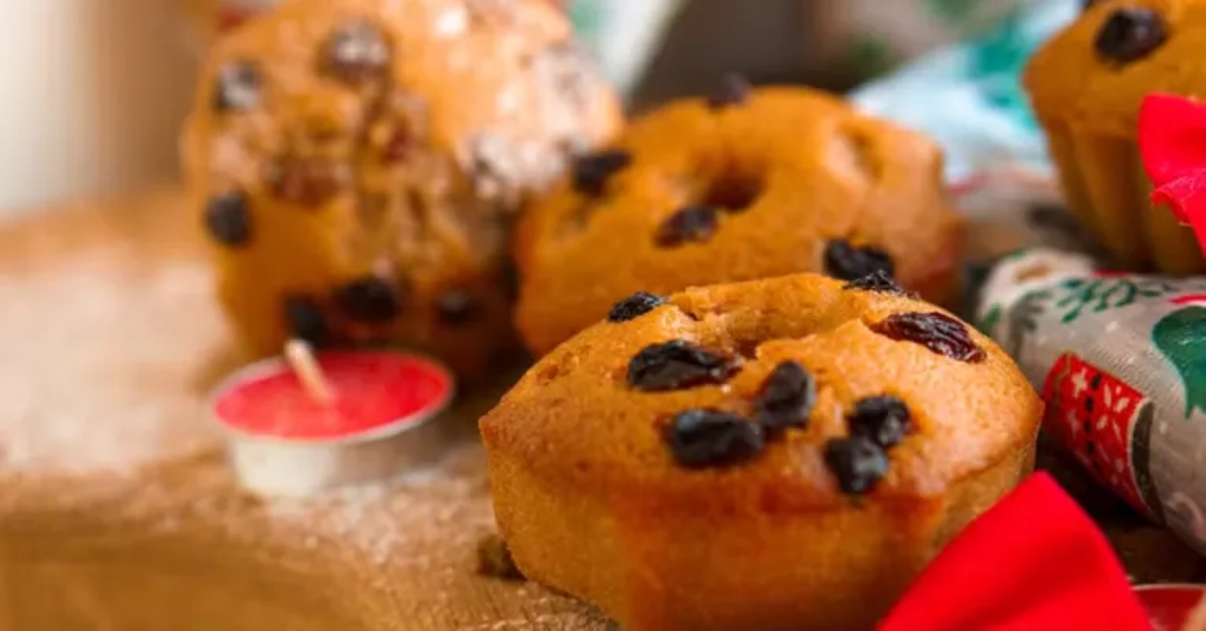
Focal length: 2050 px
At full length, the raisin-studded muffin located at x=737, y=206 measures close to 2.7 inches.
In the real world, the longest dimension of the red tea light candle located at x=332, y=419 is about 1.5 inches.
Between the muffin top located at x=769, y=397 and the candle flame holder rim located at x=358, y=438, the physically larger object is the muffin top.
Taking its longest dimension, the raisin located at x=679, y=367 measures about 0.6 inches.
